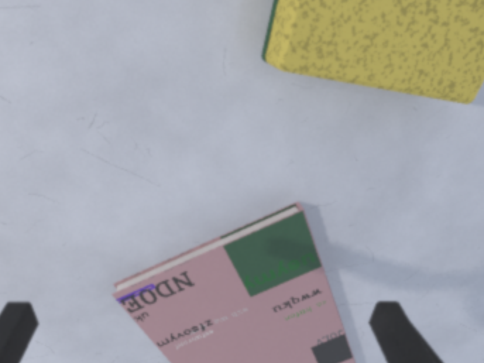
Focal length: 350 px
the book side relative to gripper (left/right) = right
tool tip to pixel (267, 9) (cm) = 12.5
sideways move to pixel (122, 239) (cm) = left 4.8
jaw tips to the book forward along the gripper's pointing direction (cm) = 7.9
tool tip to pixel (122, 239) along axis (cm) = 8.1
